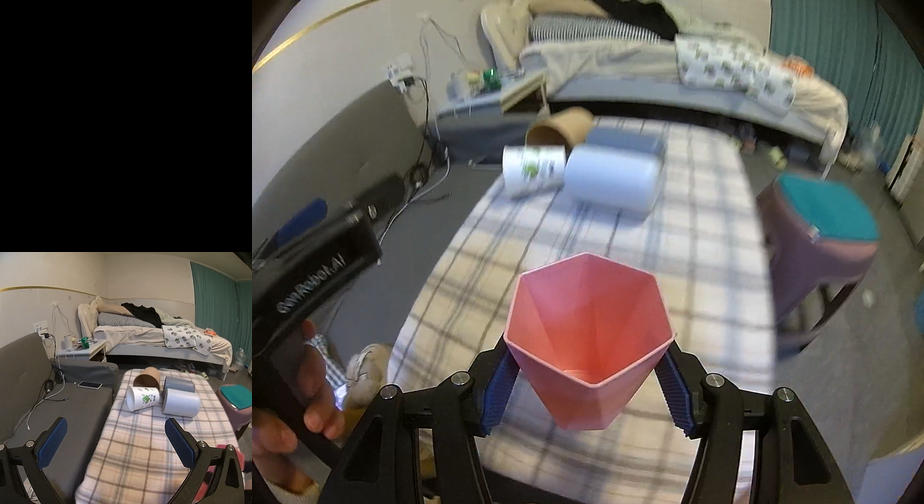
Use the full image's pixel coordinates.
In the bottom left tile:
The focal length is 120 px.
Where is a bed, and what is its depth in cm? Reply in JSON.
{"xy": [159, 339], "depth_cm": 128.6}
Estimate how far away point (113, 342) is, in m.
1.41
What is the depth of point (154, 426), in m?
0.29
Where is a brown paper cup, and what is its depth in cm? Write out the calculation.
Location: (148, 377)
Endpoints: (137, 375), (160, 379)
Span in pixels = √((160 − 137)² + (379 − 375)²) = 23 px
Physical span ≈ 7.1 cm
Depth = focal length × physical span / span in pixels = 120 × 7.1 / 23 = 37.0 cm
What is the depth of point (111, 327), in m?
1.43
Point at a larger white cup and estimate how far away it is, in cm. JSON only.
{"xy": [182, 405], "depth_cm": 27.0}
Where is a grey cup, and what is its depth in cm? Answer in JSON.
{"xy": [179, 384], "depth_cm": 32.4}
